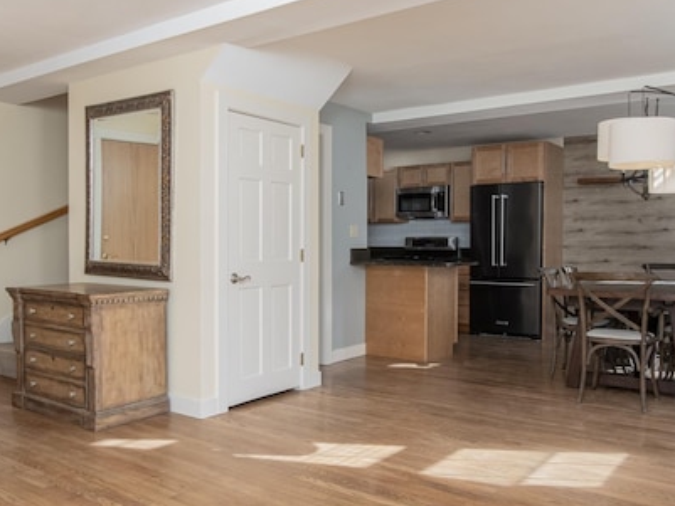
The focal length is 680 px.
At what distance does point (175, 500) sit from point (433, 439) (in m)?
1.50

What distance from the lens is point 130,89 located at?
452cm

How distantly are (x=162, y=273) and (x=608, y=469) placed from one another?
9.10 ft

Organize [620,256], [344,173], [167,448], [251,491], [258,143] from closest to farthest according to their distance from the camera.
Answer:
[251,491]
[167,448]
[258,143]
[344,173]
[620,256]

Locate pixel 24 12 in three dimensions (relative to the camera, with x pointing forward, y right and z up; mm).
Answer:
(3665, -1700, 1306)

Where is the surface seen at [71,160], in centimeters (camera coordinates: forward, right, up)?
(492, -194, 67)

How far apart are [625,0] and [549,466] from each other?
2390mm

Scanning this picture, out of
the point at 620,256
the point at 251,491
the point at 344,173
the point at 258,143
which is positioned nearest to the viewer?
the point at 251,491

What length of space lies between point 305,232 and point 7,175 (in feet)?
8.78

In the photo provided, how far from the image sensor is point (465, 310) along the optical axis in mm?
8092

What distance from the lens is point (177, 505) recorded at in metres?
2.74

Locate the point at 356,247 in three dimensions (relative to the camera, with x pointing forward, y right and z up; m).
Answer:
(6.35, 0.17, 0.05)

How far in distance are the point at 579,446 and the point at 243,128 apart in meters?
2.72

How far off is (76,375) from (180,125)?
1644mm

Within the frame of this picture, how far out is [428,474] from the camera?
3.16 metres

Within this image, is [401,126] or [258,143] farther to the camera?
[401,126]

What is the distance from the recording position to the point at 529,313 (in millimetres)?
7661

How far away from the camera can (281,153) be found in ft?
15.5

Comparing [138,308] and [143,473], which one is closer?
[143,473]

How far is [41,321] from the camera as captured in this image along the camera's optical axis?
421 cm

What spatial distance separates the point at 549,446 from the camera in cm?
362

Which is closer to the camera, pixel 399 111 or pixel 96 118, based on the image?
pixel 96 118

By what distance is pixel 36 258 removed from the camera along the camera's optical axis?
19.4ft
